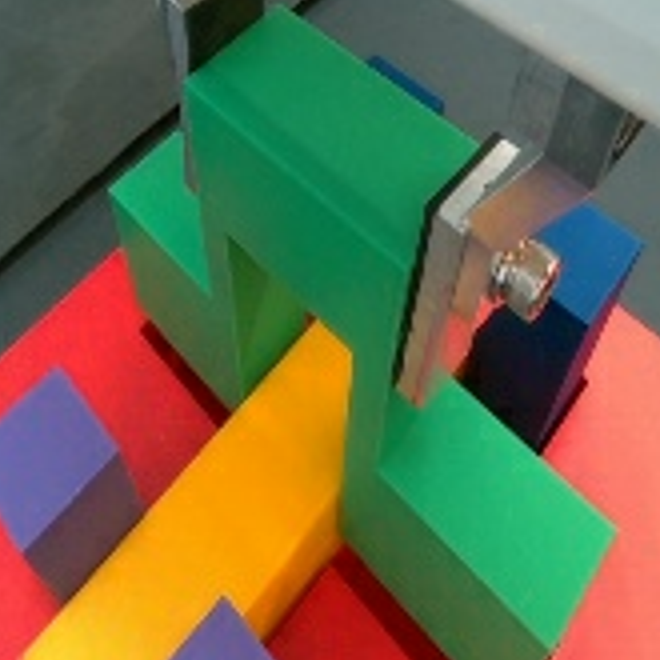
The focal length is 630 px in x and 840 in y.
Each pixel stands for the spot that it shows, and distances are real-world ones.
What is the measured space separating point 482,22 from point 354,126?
32.2 cm

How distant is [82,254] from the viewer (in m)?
0.331

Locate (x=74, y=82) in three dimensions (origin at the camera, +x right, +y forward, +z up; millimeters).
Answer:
(-141, 340, 103)

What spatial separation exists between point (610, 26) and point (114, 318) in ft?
0.693

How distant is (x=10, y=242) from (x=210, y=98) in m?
0.234

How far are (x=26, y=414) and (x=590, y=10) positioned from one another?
0.482ft

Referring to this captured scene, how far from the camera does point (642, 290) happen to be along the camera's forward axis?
1.048 ft

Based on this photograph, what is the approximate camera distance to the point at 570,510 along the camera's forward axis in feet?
0.525

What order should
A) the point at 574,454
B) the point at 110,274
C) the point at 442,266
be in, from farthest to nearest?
the point at 110,274
the point at 574,454
the point at 442,266

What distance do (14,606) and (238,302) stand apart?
0.104 m

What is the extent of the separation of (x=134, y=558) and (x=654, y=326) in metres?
0.255

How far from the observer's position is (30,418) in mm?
158

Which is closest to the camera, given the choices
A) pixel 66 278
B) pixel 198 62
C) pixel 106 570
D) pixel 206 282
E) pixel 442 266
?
pixel 442 266

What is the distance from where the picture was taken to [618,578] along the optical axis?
0.197 meters

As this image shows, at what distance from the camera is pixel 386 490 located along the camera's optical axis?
164mm

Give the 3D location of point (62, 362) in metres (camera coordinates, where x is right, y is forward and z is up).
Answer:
(-0.103, 0.233, -0.009)

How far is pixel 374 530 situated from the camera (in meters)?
0.180

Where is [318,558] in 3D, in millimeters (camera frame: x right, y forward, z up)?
(-4, 188, -52)

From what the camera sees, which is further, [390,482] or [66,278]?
[66,278]

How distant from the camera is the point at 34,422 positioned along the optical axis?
157 millimetres

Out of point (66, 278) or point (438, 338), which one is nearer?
point (438, 338)

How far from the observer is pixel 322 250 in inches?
5.23

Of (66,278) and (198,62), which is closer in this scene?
(198,62)
